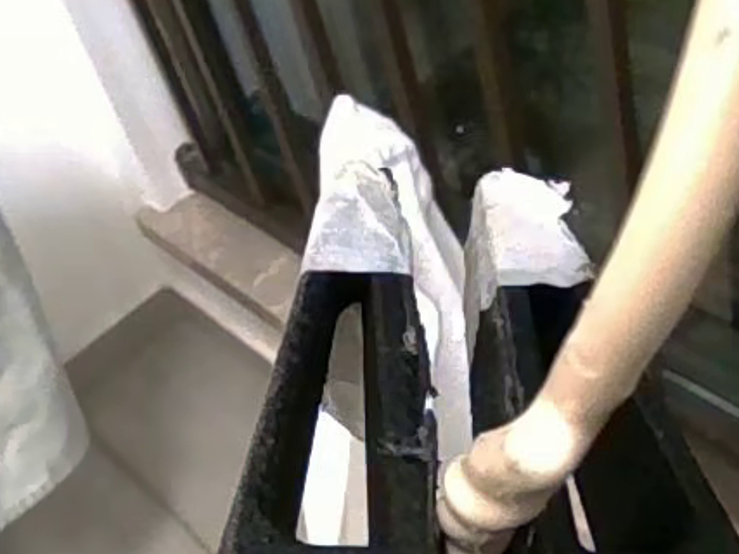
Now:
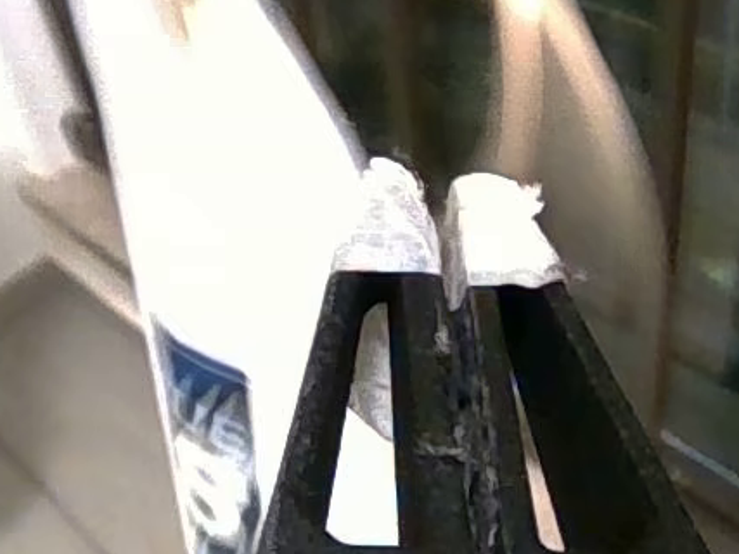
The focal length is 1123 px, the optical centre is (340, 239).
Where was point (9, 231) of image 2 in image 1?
[133, 264]
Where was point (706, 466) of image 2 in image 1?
out of view
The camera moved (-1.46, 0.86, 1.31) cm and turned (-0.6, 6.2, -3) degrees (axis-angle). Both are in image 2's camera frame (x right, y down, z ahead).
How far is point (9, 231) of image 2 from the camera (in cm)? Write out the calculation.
Match in image 1: (133, 264)
Lens distortion: small
With the camera's turn undone = (133, 264) rotated by (0.6, -6.2, 3) degrees = (4, 238)
Disparity in y = 238 - 231 = 7 px, too small to triangulate
Depth by eye ≈ 169.9 cm
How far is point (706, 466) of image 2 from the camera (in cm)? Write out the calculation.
Match in image 1: out of view, so can't triangulate
Depth by eye ≈ 100.4 cm
